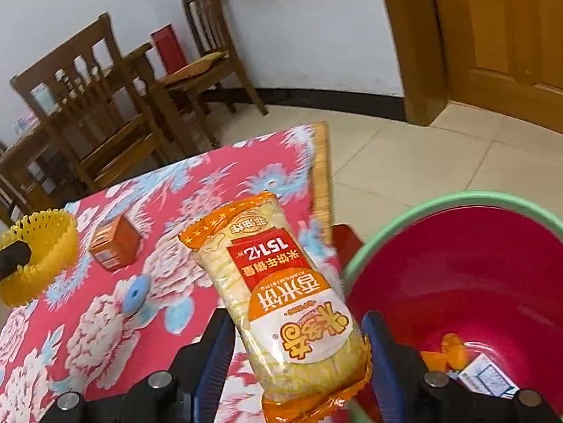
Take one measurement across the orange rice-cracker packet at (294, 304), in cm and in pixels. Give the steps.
Actual span ~ 3.8 cm
Edge pixels: (237, 330), (333, 287)
Span in the image = sqrt((333 - 237)**2 + (330 - 287)**2) = 105 px
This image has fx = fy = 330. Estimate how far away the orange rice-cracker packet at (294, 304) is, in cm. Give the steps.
Distance from the camera = focal length * actual span / span in the image = 330 * 3.8 / 105 = 11.9 cm
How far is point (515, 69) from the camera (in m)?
1.00
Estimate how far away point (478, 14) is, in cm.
95.1
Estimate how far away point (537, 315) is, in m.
0.29
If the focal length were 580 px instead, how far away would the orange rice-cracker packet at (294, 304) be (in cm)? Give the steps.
Distance from the camera = focal length * actual span / span in the image = 580 * 3.8 / 105 = 21.0 cm
